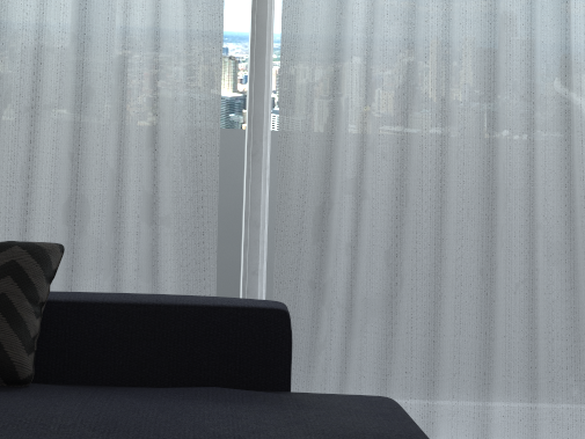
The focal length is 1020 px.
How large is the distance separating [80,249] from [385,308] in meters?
0.96

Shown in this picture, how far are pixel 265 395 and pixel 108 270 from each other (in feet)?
3.18

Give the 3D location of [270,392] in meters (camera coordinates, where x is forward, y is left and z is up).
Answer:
(2.58, 0.06, -0.42)

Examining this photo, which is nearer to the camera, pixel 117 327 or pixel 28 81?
pixel 117 327

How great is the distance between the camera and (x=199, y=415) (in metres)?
2.19

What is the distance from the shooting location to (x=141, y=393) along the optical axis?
239cm

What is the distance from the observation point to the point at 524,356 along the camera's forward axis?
10.8 feet

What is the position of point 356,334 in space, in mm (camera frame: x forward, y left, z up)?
(3261, -195, -349)

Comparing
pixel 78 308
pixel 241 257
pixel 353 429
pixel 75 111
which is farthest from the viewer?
pixel 241 257

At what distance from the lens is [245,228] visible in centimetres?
334

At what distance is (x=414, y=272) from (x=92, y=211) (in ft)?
3.38

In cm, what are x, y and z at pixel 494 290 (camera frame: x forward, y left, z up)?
(325, -62, -21)

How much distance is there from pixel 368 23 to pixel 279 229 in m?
0.71

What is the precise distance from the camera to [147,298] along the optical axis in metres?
2.64

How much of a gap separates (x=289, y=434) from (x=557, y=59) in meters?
1.70

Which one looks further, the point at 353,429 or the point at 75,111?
the point at 75,111

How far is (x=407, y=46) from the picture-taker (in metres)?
3.19

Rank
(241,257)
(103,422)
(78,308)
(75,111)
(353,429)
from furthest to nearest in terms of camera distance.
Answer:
(241,257) > (75,111) > (78,308) > (353,429) > (103,422)

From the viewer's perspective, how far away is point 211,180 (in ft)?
10.6

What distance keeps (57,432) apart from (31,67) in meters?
1.52

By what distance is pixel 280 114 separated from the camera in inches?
126

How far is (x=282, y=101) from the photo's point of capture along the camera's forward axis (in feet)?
10.5

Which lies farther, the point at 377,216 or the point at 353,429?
the point at 377,216
